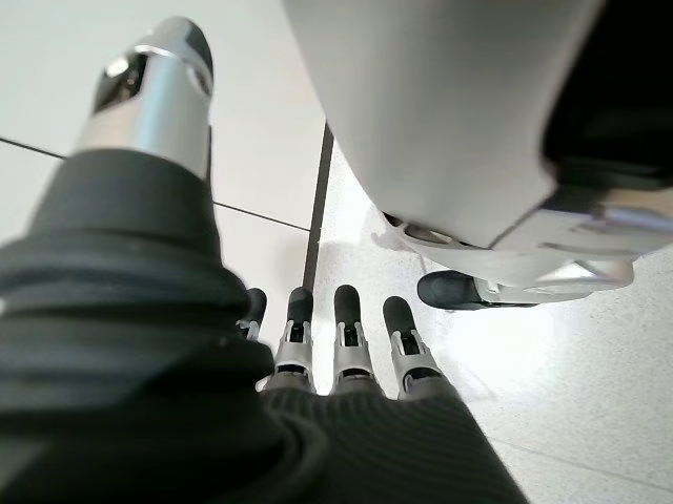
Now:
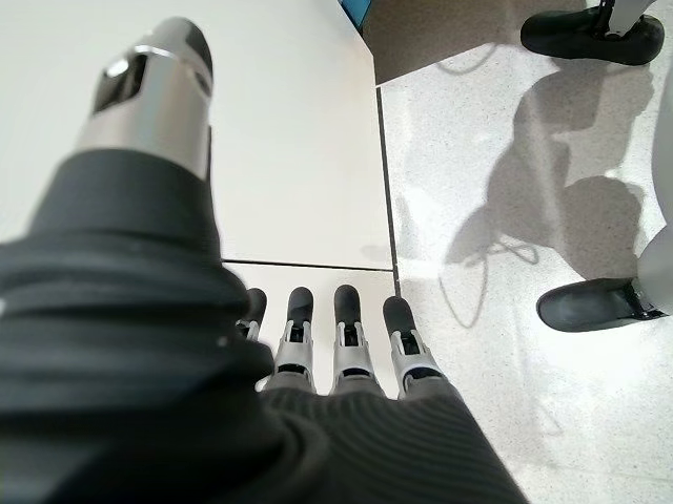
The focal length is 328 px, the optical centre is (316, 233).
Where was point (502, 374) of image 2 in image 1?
[377, 330]
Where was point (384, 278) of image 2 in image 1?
[301, 236]
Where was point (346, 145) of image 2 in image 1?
[290, 111]
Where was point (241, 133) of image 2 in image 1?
hidden
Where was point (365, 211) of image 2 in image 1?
[296, 174]
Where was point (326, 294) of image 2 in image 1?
[234, 232]
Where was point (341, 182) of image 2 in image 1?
[276, 143]
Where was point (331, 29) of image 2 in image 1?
out of view
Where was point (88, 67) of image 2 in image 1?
out of view
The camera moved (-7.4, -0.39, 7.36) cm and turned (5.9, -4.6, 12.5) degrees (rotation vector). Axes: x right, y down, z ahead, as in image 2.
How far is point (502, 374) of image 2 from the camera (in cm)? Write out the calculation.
In image 1: (377, 330)
Lens distortion: too large to triangulate
Estimated depth ≈ 51.2 cm
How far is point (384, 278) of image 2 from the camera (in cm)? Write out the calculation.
In image 1: (301, 236)
Lens distortion: small
Corrected for the turn = (301, 236) rotated by (-5.9, 4.6, -12.5) degrees = (332, 270)
Shift in x = 332 - 384 = -52 px
Pixels from centre = 332 - 316 = 16 px
Depth = (focal length * move right - pixels from centre * move ahead) / shift = (328 * (-7.4) - 16 * 7.36) / (-52) = (-2427.2 - 117.76) / (-52) = -2544.96 / (-52) = 48.9 cm
